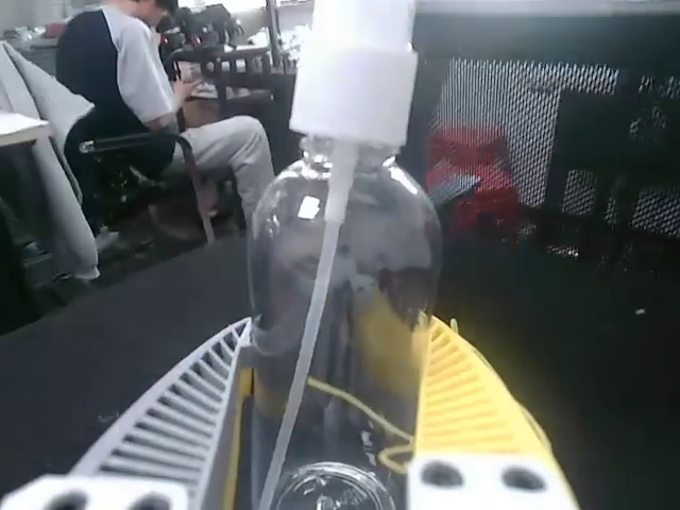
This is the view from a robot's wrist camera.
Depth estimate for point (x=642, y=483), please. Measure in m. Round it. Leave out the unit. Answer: 0.22
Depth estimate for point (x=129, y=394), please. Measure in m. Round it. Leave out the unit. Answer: 0.29
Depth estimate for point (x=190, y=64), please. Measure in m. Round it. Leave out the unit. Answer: 1.43
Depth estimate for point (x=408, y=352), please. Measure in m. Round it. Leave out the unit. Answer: 0.10
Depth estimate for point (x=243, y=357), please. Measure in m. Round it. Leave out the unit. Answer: 0.11
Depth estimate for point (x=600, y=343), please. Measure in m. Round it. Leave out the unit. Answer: 0.31
